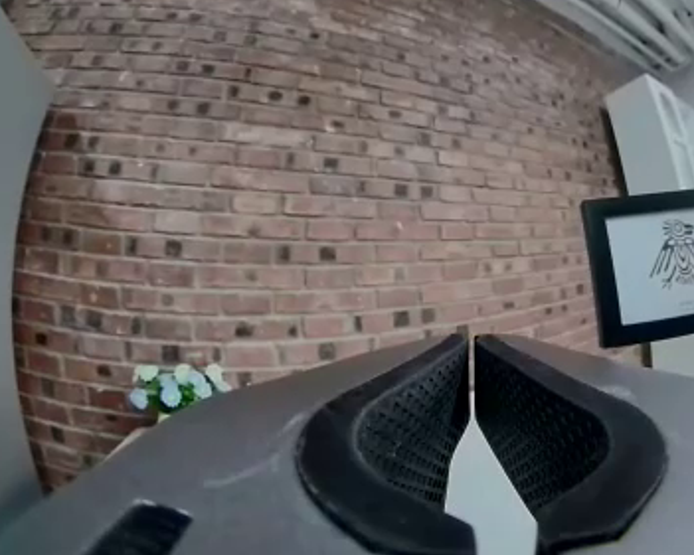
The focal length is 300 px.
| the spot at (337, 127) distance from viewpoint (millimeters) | 764 |
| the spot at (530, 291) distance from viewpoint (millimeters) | 865 |
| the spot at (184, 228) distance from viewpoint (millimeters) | 715 |
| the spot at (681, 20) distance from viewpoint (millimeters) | 673 |
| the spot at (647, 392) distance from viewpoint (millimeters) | 52 |
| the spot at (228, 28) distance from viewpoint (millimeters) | 705 |
